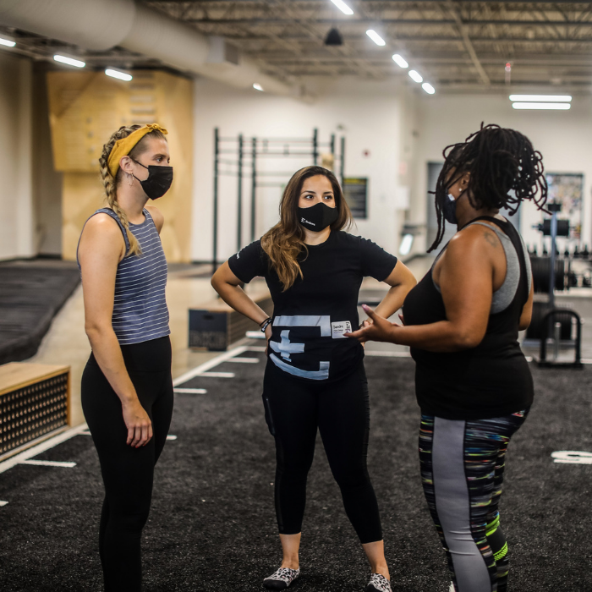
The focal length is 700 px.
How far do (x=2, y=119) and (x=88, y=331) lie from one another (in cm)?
1232

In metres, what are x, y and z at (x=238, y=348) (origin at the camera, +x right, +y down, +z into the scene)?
(-0.51, 0.47, 6.30)

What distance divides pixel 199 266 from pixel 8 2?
27.5 ft

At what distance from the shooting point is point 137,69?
1314 centimetres

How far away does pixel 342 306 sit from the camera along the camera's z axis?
2.02 metres

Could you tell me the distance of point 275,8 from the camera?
1018cm

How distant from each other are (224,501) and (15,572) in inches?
34.8

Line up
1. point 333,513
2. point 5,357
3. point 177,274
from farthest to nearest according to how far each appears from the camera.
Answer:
point 177,274 > point 5,357 > point 333,513

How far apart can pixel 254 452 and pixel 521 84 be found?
46.3ft

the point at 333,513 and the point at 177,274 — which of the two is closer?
the point at 333,513

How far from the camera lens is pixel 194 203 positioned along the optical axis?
14062 millimetres

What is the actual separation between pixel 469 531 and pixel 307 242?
36.5 inches

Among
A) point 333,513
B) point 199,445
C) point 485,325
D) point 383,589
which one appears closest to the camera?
point 485,325

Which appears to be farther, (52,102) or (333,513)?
(52,102)

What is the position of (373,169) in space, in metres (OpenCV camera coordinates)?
(1.48, -2.43, 13.39)

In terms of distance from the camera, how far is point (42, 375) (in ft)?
11.8

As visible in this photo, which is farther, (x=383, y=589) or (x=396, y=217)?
(x=396, y=217)

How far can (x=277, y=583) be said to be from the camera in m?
2.18

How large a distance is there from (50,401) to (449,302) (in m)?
2.87

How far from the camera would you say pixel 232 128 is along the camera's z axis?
13844mm

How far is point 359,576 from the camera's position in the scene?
228 centimetres

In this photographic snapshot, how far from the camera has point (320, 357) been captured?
199 centimetres

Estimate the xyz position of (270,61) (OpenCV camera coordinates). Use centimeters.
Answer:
(-49, -445, 1324)
